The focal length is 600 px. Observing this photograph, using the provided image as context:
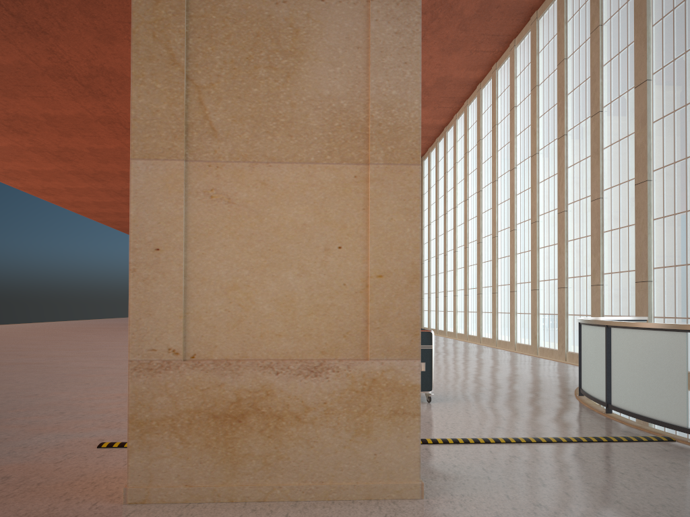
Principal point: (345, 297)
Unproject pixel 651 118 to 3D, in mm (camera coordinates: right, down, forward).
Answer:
(10627, -6194, 20644)

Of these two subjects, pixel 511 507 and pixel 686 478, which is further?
pixel 686 478

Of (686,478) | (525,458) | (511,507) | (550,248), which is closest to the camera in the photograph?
(511,507)

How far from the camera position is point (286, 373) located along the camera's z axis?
6.20 m

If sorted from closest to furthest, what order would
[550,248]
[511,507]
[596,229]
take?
[511,507] < [596,229] < [550,248]

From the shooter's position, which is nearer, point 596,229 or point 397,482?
point 397,482

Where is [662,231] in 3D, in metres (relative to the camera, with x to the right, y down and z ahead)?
(10.65, -2.23, 20.00)

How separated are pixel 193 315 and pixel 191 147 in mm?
1744

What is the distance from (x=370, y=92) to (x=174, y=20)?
217cm

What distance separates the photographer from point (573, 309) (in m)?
26.7

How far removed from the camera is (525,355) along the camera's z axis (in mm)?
25025

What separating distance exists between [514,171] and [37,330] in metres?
40.1

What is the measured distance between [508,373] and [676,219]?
754 cm

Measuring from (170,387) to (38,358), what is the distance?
19.6m

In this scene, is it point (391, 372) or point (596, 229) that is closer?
point (391, 372)

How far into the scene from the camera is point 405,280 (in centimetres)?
630

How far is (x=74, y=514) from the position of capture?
5736 mm

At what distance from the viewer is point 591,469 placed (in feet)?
24.3

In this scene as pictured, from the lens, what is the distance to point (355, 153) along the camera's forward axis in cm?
631

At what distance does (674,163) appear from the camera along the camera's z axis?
19.3 m

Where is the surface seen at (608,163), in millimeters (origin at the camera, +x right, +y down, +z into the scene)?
(10433, -5317, 23581)

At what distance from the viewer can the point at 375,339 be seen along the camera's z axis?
247 inches

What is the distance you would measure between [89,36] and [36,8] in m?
3.46
